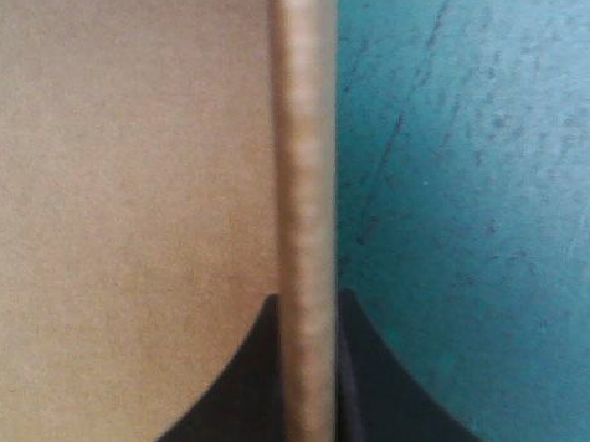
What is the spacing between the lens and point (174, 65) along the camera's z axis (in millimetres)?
168

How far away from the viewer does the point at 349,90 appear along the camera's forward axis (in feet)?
0.83

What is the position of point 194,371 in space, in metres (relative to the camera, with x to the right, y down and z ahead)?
(-0.030, 0.045, 0.187)

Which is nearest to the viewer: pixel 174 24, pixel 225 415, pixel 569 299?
pixel 225 415

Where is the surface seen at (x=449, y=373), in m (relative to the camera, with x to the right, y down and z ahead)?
(0.057, 0.056, 0.233)

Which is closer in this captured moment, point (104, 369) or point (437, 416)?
point (437, 416)

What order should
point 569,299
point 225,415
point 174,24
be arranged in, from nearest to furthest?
point 225,415 → point 174,24 → point 569,299

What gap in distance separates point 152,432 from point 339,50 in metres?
0.16

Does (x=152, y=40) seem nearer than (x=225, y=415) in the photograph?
No

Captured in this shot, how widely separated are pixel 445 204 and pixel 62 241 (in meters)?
0.14

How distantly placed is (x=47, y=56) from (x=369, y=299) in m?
0.15

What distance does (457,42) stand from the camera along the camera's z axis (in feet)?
0.79

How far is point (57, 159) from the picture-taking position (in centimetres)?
17.8

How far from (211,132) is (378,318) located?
0.11m

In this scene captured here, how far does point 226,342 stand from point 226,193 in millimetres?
44

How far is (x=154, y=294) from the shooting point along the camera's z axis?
0.602ft

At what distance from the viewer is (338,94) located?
255mm

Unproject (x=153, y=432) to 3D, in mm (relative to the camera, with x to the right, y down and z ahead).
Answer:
(-43, 64, 192)

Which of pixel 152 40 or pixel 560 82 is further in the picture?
pixel 560 82

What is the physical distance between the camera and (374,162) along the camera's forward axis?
24.8 centimetres

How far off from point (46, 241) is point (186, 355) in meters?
0.05

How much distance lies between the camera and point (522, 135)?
0.753ft

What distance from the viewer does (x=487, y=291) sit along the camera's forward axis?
0.755 ft
